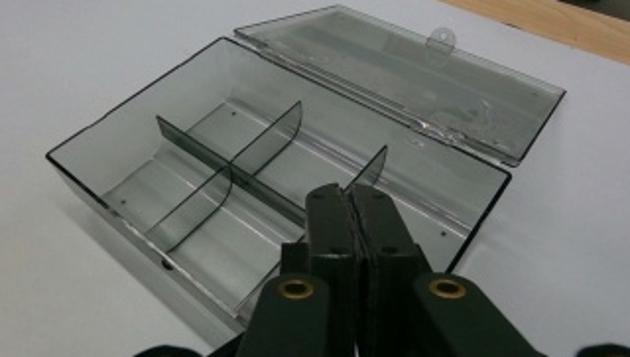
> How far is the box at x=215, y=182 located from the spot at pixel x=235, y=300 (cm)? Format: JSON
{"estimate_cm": 6.2}
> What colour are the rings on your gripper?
The rings on my gripper are gold.
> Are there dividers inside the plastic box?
Yes, there are.
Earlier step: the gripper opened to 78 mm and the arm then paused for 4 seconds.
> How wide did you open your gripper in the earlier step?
78 mm
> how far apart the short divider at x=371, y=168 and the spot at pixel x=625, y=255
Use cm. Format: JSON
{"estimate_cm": 13.4}
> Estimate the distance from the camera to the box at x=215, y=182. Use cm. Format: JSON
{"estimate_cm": 22.3}
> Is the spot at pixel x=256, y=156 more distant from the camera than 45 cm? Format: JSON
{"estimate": false}
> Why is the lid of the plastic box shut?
It isn't shut; the lid is open.
